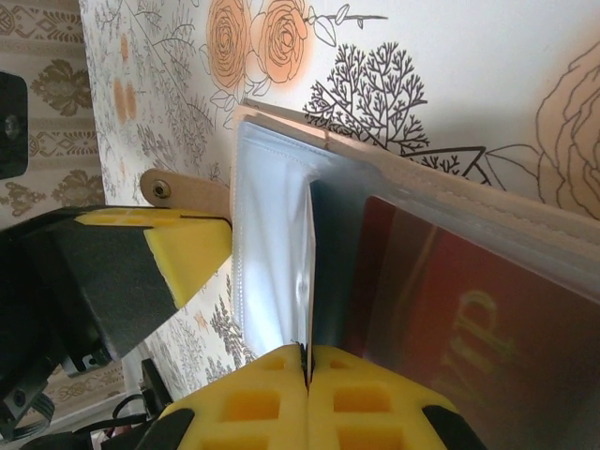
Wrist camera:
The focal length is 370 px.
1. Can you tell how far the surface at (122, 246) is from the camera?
Around 13.8 cm.
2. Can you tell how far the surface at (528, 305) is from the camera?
Around 6.9 cm.
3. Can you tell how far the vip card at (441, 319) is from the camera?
Around 8.5 cm.
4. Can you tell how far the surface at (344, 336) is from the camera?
Around 11.5 cm.
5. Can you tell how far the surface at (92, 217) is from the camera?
Around 15.1 cm.
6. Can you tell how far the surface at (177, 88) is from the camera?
Around 20.6 cm.
